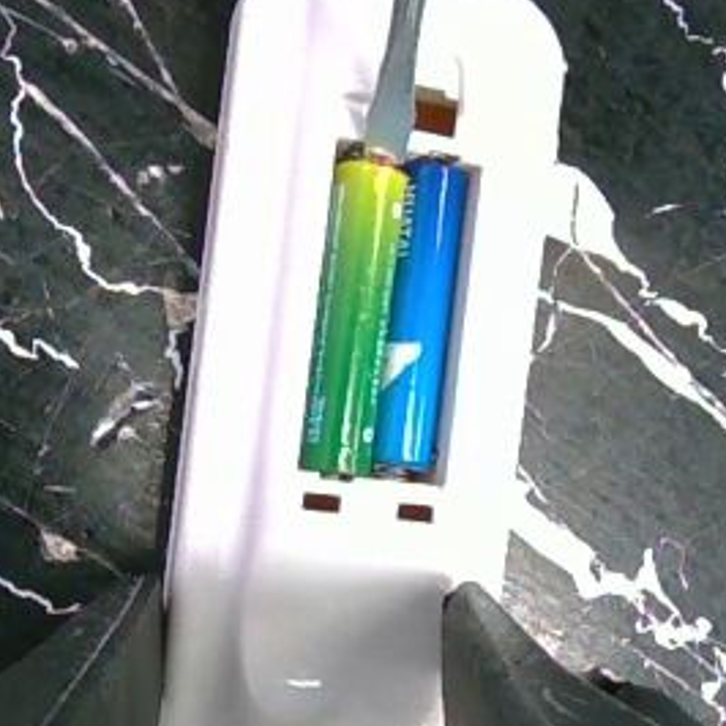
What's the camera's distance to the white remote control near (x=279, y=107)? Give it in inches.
about 5.6 in

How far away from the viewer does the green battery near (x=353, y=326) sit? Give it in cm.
about 14.3 cm

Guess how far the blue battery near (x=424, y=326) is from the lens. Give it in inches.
about 5.8 in

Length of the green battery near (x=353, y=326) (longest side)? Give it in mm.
about 43 mm

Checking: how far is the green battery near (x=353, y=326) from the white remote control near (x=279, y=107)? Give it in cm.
about 3.1 cm

